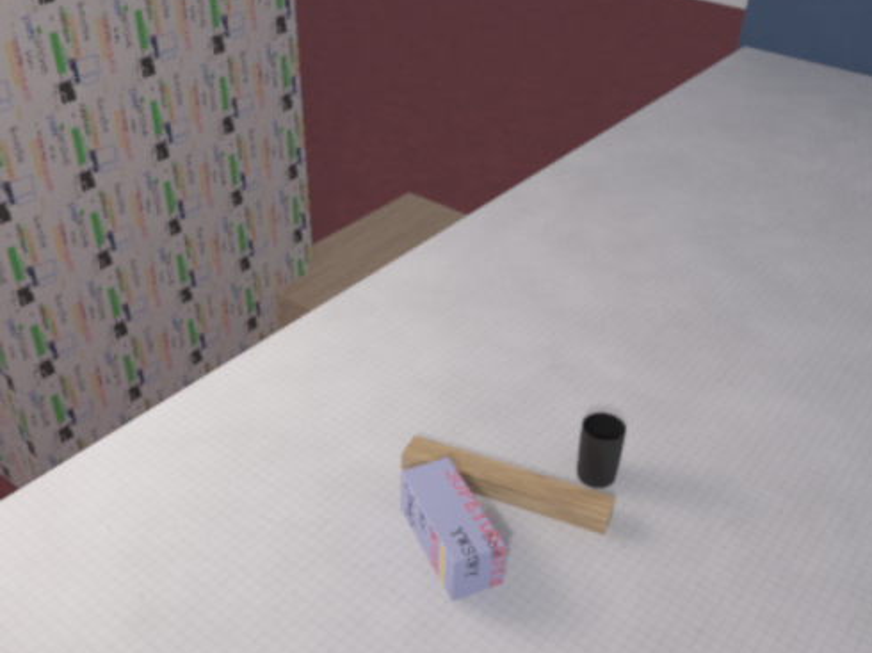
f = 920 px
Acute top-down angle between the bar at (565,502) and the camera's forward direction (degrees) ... 67
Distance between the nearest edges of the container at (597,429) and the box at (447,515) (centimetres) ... 9.5
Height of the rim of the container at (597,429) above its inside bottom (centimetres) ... 4.5
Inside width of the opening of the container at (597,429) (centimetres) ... 3.0
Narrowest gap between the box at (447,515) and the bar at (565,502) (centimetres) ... 0.9
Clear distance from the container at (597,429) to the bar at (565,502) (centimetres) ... 1.8
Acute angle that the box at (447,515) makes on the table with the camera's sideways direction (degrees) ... 66
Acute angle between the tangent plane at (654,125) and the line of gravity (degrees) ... 90
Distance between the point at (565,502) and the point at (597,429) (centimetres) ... 6.8
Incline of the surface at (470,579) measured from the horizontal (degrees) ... 90
